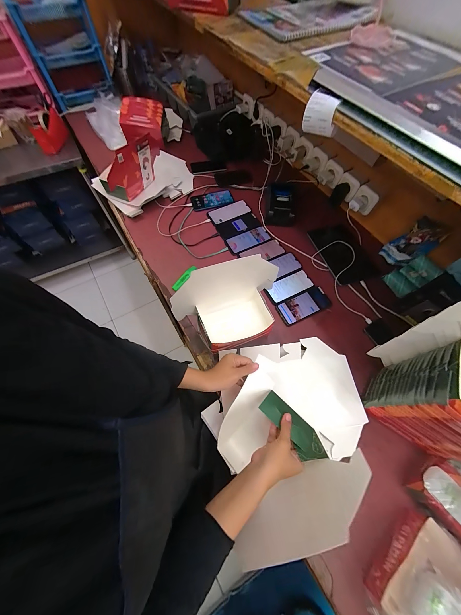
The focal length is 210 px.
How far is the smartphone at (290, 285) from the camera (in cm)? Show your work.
Opposite edges: (269, 296), (309, 278)
Actual span across the view ≈ 14.3 cm
Span in pixels = √((309 − 269)² + (296 − 278)²) = 44 px
Depth = focal length × actual span / span in pixels = 210 × 14.3 / 44 = 68.2 cm
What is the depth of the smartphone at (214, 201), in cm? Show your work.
Opposite edges: (191, 205), (232, 196)
Actual span across the view ≈ 16.9 cm
Span in pixels = √((232 − 191)² + (205 − 196)²) = 42 px
Depth = focal length × actual span / span in pixels = 210 × 16.9 / 42 = 84.5 cm
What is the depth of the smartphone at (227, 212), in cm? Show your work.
Opposite edges: (210, 219), (247, 205)
Actual span across the view ≈ 15.7 cm
Span in pixels = √((247 − 210)² + (219 − 205)²) = 40 px
Depth = focal length × actual span / span in pixels = 210 × 15.7 / 40 = 82.4 cm
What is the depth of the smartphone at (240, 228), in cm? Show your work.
Opposite edges: (218, 233), (256, 218)
Actual span across the view ≈ 15.8 cm
Span in pixels = √((256 − 218)² + (233 − 218)²) = 41 px
Depth = focal length × actual span / span in pixels = 210 × 15.8 / 41 = 80.9 cm
